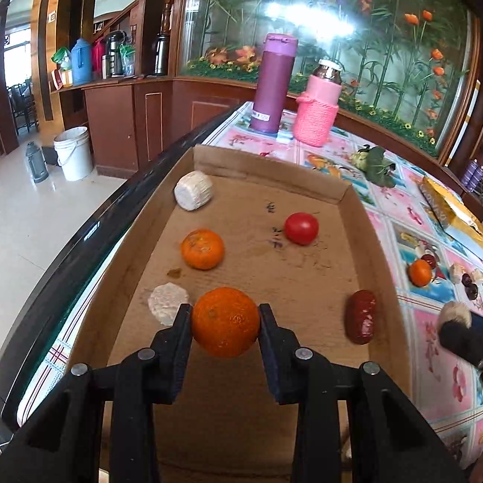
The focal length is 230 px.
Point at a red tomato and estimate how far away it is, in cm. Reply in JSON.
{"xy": [301, 229], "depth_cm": 19.8}
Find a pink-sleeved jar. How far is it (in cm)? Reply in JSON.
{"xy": [317, 108], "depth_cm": 35.0}
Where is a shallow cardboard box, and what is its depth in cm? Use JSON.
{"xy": [368, 238], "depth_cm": 20.0}
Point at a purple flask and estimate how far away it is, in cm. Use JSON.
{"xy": [274, 82], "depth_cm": 34.4}
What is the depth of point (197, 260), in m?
0.17
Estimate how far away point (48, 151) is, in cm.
153.3
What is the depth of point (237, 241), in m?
0.21
